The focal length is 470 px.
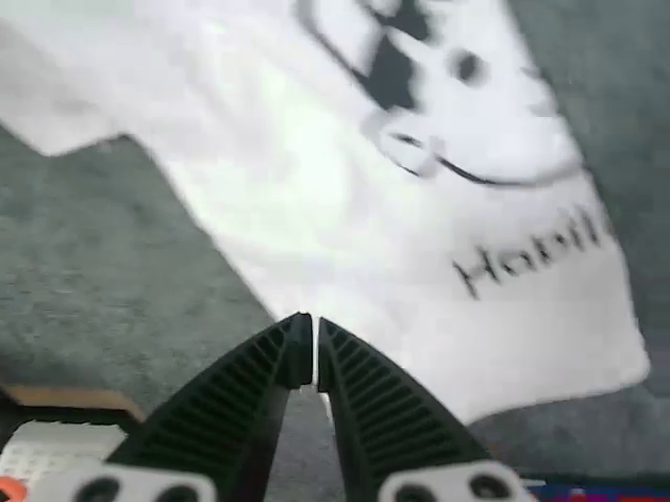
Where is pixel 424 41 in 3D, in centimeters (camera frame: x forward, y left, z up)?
(17.3, -2.9, 7.7)

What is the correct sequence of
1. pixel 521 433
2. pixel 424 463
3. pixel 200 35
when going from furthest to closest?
pixel 521 433 > pixel 200 35 > pixel 424 463

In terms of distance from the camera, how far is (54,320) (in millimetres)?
227

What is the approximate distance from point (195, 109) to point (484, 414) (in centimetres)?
20.3

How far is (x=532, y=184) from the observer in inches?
7.67

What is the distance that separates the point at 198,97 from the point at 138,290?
3.71 inches

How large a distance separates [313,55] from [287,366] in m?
0.117

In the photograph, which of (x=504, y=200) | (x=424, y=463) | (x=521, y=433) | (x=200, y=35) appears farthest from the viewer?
(x=521, y=433)

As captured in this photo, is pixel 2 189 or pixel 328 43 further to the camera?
pixel 2 189

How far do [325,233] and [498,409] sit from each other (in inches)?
5.22

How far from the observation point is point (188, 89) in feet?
0.593

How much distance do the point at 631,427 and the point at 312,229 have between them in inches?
7.86

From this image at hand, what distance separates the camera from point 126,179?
0.642ft

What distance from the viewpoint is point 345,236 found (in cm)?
20.6

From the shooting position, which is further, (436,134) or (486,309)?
(486,309)

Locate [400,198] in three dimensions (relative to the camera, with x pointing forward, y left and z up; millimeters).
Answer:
(198, -23, 23)

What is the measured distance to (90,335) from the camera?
0.231 meters

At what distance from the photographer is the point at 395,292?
8.57 inches

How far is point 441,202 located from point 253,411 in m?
0.131

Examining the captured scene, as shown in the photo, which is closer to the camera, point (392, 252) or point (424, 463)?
point (424, 463)

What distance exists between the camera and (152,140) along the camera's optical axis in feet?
0.620

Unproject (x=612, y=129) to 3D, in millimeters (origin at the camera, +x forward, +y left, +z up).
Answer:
(186, -105, 48)

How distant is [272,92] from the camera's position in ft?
0.594
